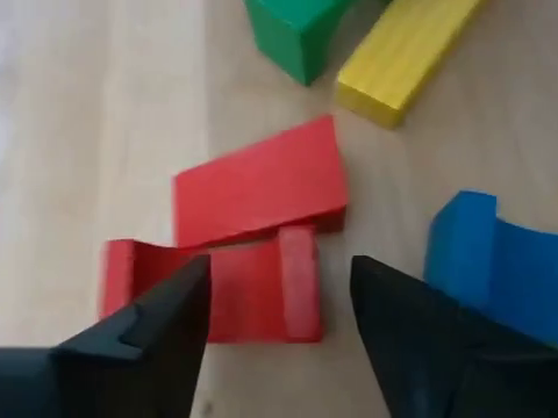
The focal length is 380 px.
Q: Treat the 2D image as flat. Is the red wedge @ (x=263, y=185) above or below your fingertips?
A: The red wedge @ (x=263, y=185) appears above the fingertips in the 2D image.
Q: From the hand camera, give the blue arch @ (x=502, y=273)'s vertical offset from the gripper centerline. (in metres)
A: Target offset 0.006 m up.
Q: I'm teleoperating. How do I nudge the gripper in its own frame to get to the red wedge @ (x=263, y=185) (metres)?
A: Roughly 0.006 m to the left, 0.023 m up and 0.016 m forward.
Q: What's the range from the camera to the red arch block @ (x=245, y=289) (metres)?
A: 0.113 m from the camera.
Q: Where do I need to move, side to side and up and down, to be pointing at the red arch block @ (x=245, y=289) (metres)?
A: Jog 0.011 m to the left and 0.005 m down.
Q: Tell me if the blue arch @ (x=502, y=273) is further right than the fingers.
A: yes
